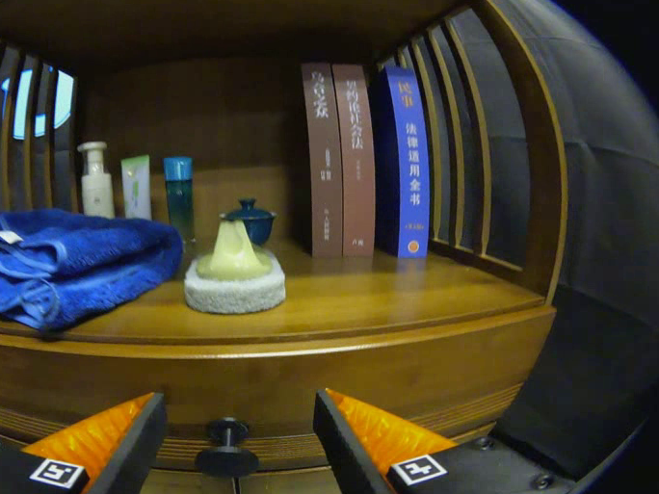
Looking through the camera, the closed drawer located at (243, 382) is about 0.151 meters away.
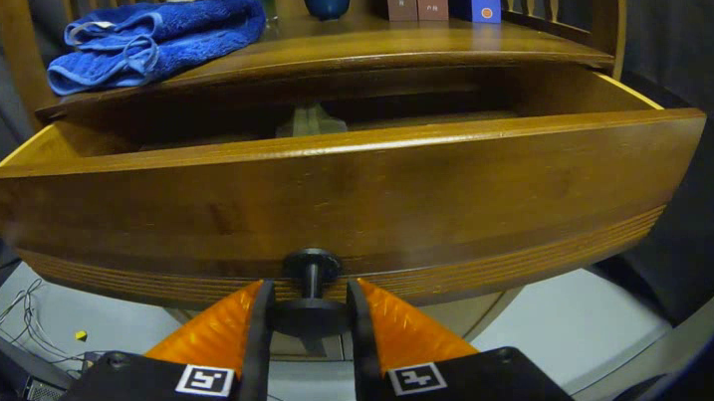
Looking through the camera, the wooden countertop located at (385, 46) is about 0.217 meters away.
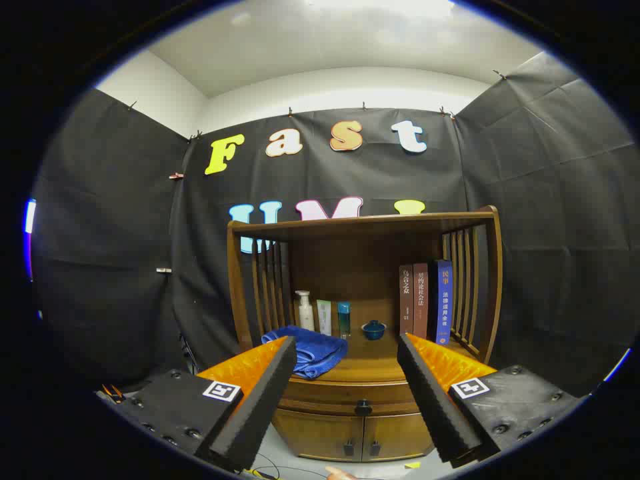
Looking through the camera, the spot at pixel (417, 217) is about 0.366 meters away.
